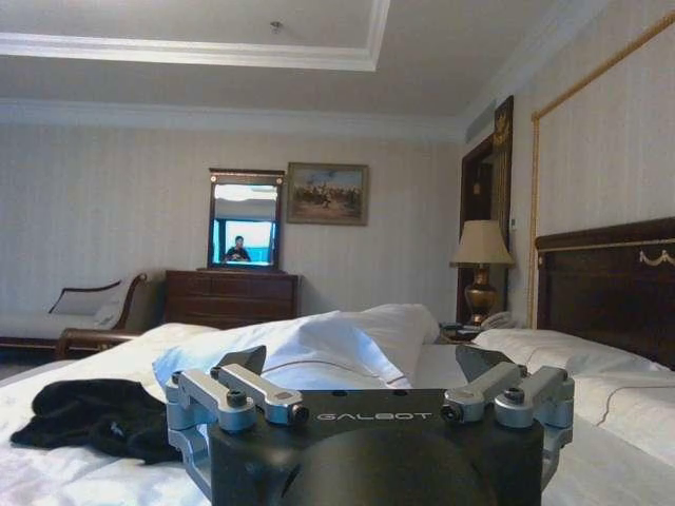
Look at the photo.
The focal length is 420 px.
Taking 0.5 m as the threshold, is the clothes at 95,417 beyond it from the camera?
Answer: yep
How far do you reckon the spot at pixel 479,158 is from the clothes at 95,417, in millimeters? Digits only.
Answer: 3675
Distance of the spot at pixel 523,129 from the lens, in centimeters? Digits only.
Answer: 278.8
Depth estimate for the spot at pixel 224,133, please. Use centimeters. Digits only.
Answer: 411.7
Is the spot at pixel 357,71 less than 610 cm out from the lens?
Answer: yep
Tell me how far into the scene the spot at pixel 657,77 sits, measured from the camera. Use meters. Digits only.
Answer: 1.619
